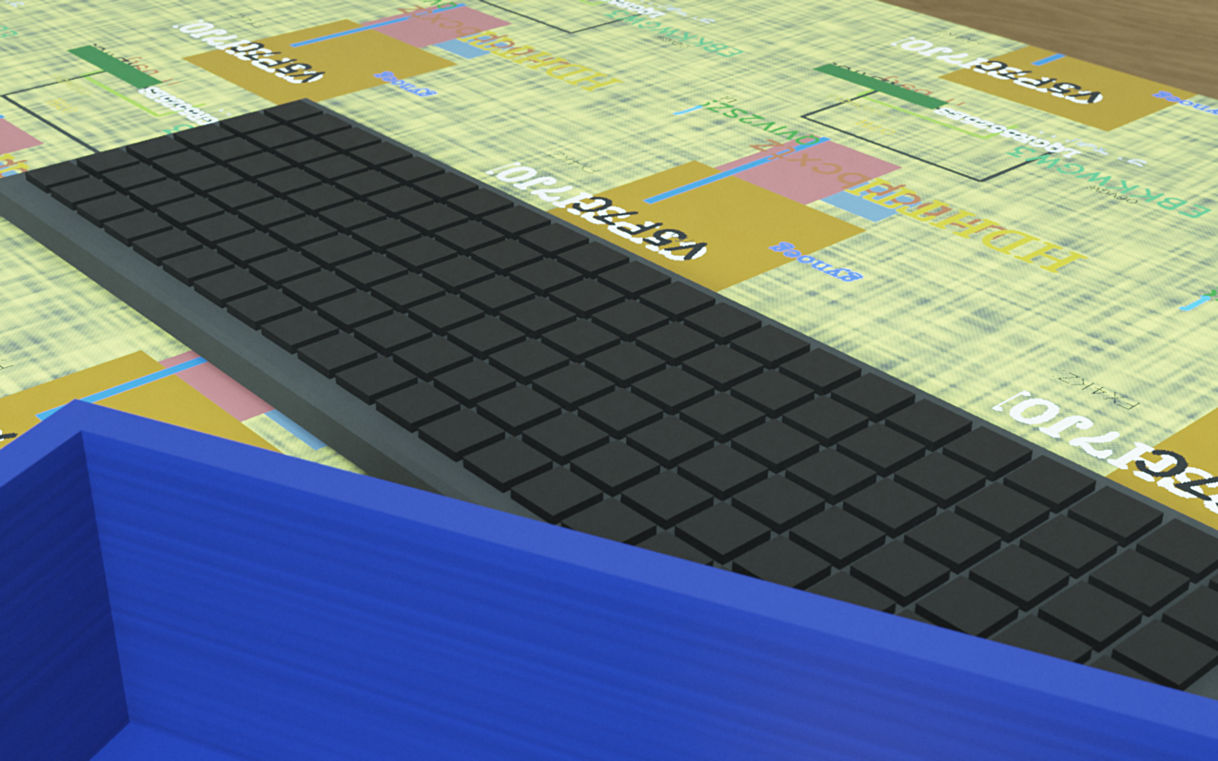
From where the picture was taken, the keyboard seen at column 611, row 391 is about 464 millimeters away.
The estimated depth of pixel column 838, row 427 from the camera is 445 millimeters.
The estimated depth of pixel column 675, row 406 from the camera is 454 millimeters.
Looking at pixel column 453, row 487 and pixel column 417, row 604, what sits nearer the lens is pixel column 417, row 604.
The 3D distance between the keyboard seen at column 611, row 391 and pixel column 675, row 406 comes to 20 millimeters.
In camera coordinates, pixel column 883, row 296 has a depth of 550 millimeters.
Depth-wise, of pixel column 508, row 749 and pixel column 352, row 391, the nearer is pixel column 508, row 749.
